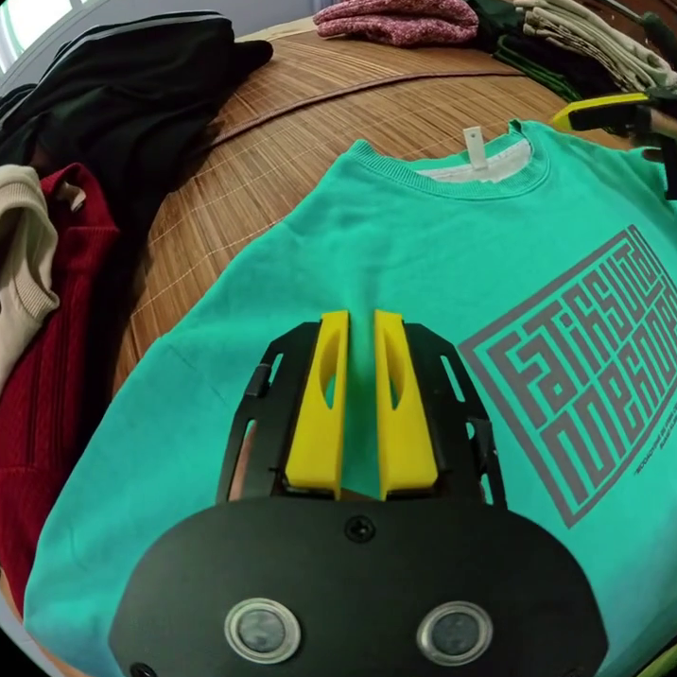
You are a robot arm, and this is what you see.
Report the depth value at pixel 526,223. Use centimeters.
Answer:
approximately 17.4 cm
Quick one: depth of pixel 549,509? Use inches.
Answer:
approximately 4.5 in
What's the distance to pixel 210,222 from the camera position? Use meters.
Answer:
approximately 0.215 m
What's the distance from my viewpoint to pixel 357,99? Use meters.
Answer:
approximately 0.260 m
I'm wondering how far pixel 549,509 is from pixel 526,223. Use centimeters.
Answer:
approximately 21.6 cm
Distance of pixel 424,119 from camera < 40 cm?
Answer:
yes
